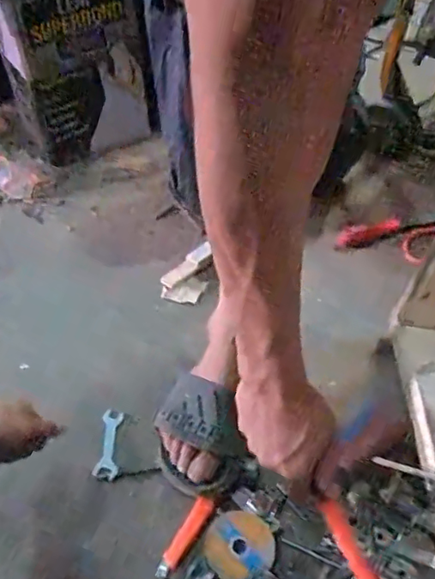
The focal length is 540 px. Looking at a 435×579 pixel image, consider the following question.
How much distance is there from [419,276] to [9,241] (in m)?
0.688

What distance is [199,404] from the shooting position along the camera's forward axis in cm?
65.4

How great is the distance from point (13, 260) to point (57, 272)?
8.5 centimetres

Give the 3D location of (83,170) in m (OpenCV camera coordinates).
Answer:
(-0.271, -0.236, 1.098)

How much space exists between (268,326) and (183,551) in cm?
30.7

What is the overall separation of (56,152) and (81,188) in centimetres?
8.7

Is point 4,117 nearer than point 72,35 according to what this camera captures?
No

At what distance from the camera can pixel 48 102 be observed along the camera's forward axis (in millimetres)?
1053

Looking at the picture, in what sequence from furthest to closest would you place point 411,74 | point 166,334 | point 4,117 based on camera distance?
point 4,117 → point 411,74 → point 166,334

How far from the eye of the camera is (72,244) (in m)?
0.996

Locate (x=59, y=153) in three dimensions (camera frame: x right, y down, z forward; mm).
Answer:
(-317, -267, 1091)

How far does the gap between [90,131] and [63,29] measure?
0.181m

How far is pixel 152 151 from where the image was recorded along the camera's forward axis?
1.123 metres

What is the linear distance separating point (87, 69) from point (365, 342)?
0.823 m

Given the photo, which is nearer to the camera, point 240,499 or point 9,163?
point 240,499

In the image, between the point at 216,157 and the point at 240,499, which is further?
the point at 240,499

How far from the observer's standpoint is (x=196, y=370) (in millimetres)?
712

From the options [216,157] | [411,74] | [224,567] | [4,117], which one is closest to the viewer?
[216,157]

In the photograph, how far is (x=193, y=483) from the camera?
23.77 inches

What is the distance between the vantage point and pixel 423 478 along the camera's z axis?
0.610 meters

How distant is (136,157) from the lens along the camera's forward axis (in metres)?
1.120

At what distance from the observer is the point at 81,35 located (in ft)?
3.419

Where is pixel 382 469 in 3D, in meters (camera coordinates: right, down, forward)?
(0.190, 0.211, 0.630)
